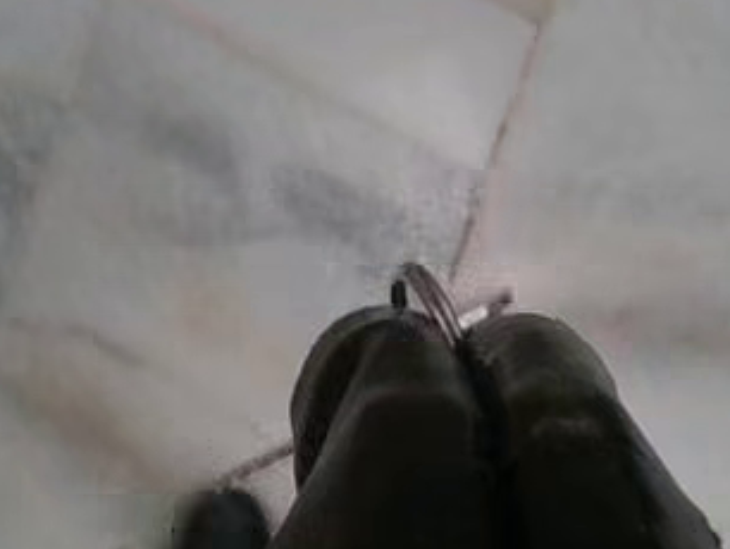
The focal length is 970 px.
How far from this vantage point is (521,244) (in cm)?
65.8

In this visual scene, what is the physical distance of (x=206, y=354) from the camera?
649mm

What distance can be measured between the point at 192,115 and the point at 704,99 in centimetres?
35.9

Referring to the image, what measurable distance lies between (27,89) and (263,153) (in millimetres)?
168

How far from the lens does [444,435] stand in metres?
0.07

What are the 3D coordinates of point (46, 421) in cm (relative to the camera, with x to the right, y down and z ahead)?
(-21.2, 9.7, 64.4)

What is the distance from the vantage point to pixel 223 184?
0.66 meters

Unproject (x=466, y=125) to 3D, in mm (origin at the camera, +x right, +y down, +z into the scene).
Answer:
(70, -104, 665)

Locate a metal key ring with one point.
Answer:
[423,299]

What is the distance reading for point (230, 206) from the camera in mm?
659

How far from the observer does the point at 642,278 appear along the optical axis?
25.91 inches

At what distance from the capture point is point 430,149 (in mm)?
663

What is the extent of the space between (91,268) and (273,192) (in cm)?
13.2

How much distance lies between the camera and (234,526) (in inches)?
24.37

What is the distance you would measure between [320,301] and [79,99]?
216 mm
